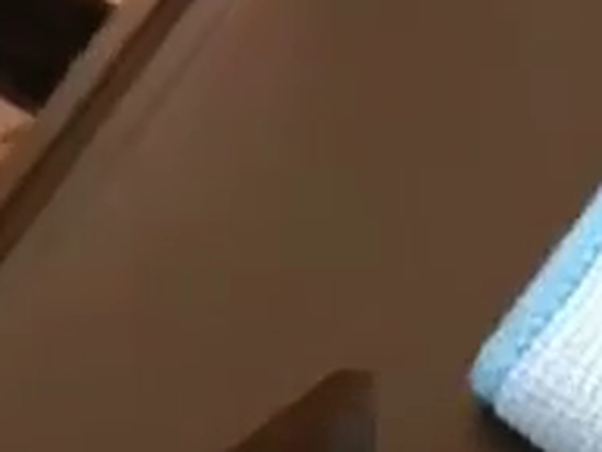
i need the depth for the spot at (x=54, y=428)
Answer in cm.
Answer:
15.7 cm.
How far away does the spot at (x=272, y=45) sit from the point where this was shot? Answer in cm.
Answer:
It's roughly 17.8 cm from the lens.
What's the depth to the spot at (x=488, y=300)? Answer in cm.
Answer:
The camera is 14.9 cm from the spot at (x=488, y=300).
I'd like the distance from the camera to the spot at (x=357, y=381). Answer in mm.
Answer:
The depth is 100 mm.
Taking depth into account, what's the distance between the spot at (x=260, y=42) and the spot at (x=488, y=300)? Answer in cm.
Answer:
6.3 cm
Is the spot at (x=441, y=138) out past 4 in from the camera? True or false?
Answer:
true
